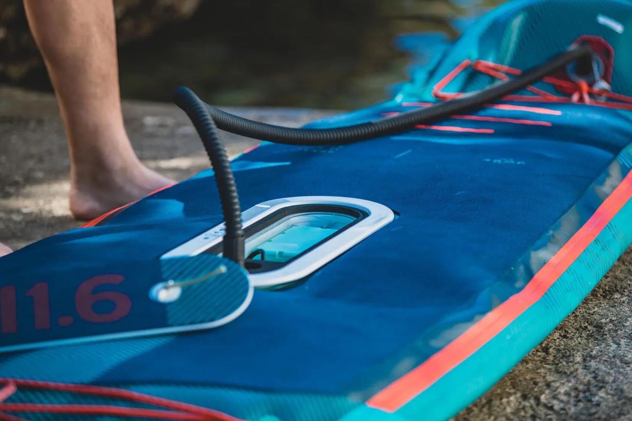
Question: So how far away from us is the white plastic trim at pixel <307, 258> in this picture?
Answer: 55.8 in

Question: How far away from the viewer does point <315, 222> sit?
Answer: 62.0 in

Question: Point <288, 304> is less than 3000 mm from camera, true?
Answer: yes

